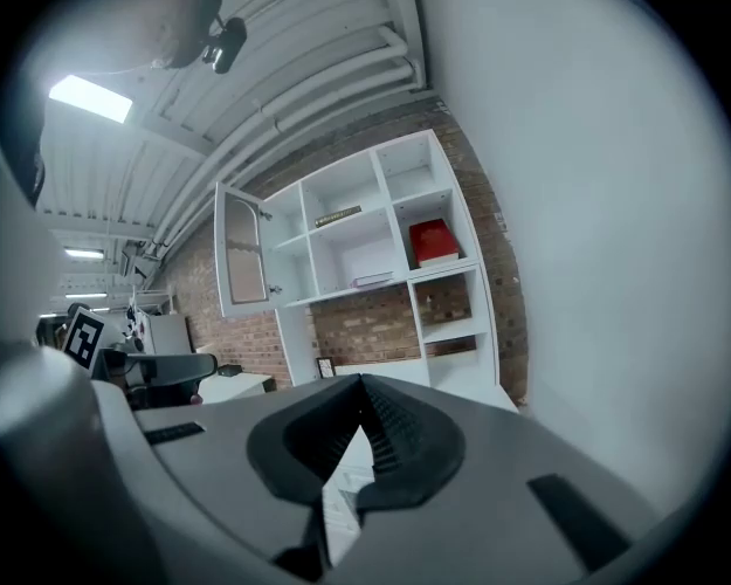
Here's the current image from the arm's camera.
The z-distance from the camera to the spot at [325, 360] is 1.062 m.
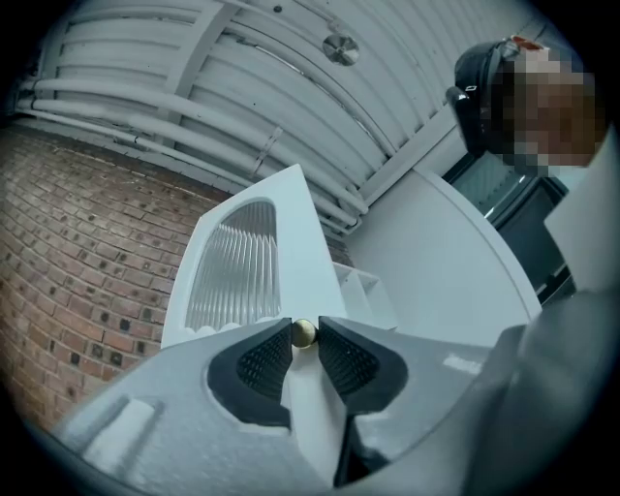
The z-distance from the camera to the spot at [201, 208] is 0.728 m.
